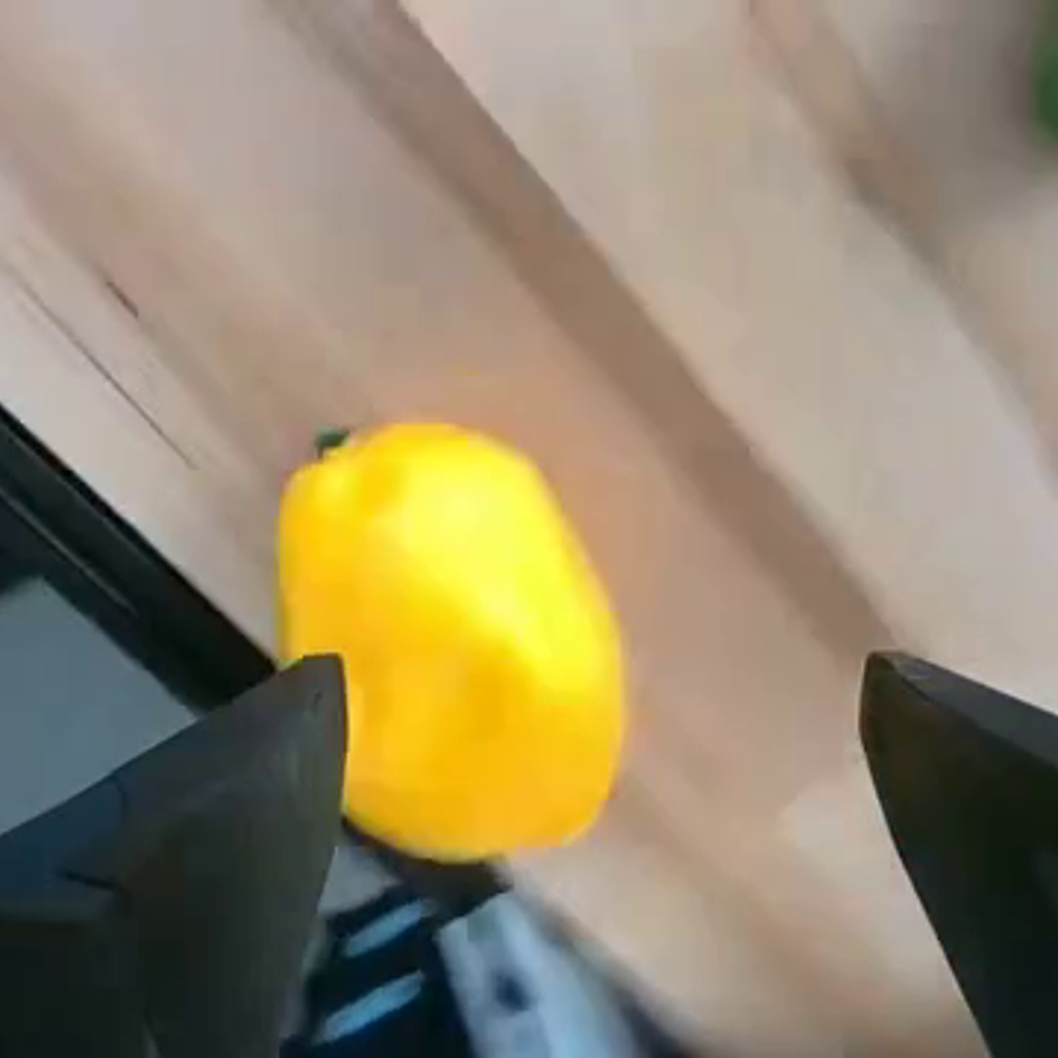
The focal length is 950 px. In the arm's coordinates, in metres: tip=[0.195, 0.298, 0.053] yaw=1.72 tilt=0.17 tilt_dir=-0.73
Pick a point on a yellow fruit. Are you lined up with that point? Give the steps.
Yellow fruit: at (454, 642)
Going straight down, the gripper lands at: (640, 484)
Offset right in the image: about -0.023 m
Offset up in the image: about -0.006 m
Image right, in the arm's axes = (cos(yaw), sin(yaw)) = (cos(1.72), sin(1.72)) = (-0.149, 0.989)
Image up, in the arm's axes = (-sin(yaw), cos(yaw)) = (-0.989, -0.149)
Move = offset right * image right + offset up * image up = -0.023 * (-0.149, 0.989) + (-0.006) * (-0.989, -0.149) = (0.009, -0.022) m
Goal = tip + move = (0.195, 0.298) + (0.009, -0.022) = (0.204, 0.276) m
Length of the move = sqrt(0.009^2 + (-0.022)^2) = 0.024 m
Lined up (within 0.02 m)? 0.024 >= 0.02, so no
